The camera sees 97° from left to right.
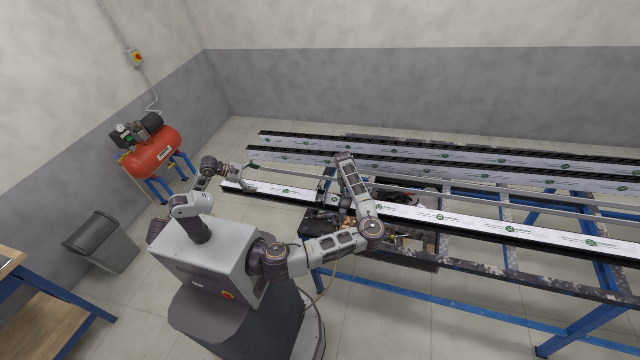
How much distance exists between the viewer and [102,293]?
7.384 feet

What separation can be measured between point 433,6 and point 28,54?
2.93 metres

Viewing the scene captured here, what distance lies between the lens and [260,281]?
105.1 centimetres

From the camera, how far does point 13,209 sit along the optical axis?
1899mm

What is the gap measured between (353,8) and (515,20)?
1.28m

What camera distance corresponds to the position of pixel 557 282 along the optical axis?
1.13 m

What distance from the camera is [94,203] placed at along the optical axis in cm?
237.9

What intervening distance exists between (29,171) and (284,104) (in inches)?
92.90

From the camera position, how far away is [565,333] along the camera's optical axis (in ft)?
4.44

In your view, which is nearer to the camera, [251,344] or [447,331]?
[251,344]

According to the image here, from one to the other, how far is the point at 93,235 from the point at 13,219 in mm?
454

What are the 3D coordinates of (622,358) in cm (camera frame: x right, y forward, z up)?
(165.1, 154.0, -97.4)

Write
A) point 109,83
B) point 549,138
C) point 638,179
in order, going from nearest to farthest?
point 638,179, point 109,83, point 549,138

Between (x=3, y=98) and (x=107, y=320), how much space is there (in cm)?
160.8

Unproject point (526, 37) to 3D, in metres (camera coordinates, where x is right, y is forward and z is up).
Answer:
(1.631, 2.229, 1.125)

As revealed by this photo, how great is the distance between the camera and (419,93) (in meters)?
2.83

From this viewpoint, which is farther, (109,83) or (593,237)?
(109,83)

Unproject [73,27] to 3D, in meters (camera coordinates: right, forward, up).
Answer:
(-1.810, 2.072, 1.120)

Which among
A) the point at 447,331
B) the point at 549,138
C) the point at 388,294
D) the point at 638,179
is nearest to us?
the point at 638,179

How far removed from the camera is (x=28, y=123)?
6.271 ft

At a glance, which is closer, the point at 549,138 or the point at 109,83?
the point at 109,83

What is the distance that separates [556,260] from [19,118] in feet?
12.30

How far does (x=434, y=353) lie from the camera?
1672 mm
